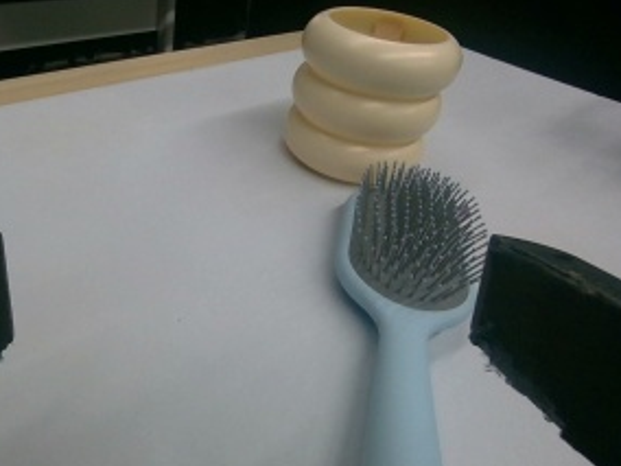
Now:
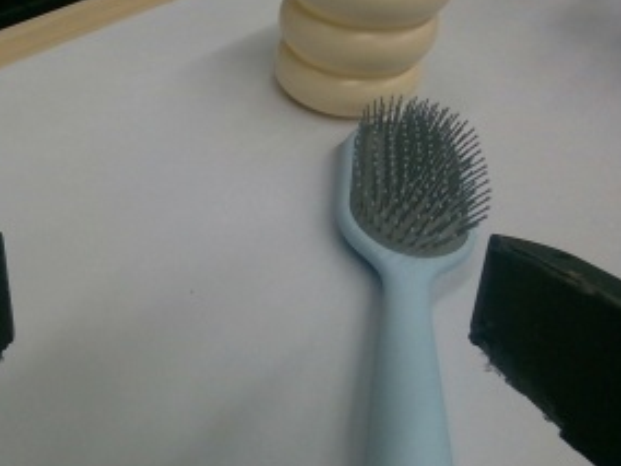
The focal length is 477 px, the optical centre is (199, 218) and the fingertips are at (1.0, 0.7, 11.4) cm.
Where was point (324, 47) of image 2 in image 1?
[333, 111]
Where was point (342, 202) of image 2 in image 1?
[341, 252]
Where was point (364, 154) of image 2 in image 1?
[365, 204]
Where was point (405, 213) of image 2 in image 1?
[405, 261]
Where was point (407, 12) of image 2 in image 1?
[414, 85]
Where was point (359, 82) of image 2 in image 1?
[365, 148]
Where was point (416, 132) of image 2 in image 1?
[418, 191]
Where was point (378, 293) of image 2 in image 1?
[373, 344]
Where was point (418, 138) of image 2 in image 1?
[420, 196]
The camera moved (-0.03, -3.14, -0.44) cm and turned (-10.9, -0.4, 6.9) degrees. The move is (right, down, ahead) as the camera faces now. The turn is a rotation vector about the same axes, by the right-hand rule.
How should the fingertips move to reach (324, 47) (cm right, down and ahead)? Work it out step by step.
In image 1: (333, 111)
Lens distortion: small
Corrected for the turn = (333, 111) rotated by (10.9, 0.4, -6.9) degrees = (325, -7)
Disparity in y = -7 − 47 = -54 px
Pixels from centre = -7 − 218 = -225 px
Depth = (focal length × move down − pixels from centre × move ahead) / disparity = (477 × (-3.14) − (-225) × (-0.44)) / (-54) = (-1497.78 − 99) / (-54) = -1596.78 / (-54) = 29.6 cm
Right of the camera = (x − centre x) × depth / focal length = (324 − 199) × 29.6 / 477 = 7.8 cm
Down from the camera = (y − centre y) × depth / focal length = (47 − 218) × 29.6 / 477 = -10.6 cm
From the fingertips = (right, down, depth) − fingertips = (7.8, -10.6, 29.6) − (1.0, 0.7, 11.4) = (6.8, -11.3, 18.2) cm
Would the fingertips close on that exact spot? no
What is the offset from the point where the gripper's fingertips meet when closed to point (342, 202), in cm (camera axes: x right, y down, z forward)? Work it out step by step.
In image 1: (341, 252)
Lens distortion: small
Corrected for the turn = (341, 252) rotated by (10.9, 0.4, -6.9) degrees = (343, 143)
Disparity in y = 143 − 202 = -59 px
Pixels from centre = 143 − 218 = -75 px
Depth = (focal length × move down − pixels from centre × move ahead) / disparity = (477 × (-3.14) − (-75) × (-0.44)) / (-59) = (-1497.78 − 33) / (-59) = -1530.78 / (-59) = 25.9 cm
Right of the camera = (x − centre x) × depth / focal length = (342 − 199) × 25.9 / 477 = 7.8 cm
Down from the camera = (y − centre y) × depth / focal length = (202 − 218) × 25.9 / 477 = -0.9 cm
From the fingertips = (right, down, depth) − fingertips = (7.8, -0.9, 25.9) − (1.0, 0.7, 11.4) = (6.8, -1.6, 14.5) cm
Would the fingertips close on that exact spot? no
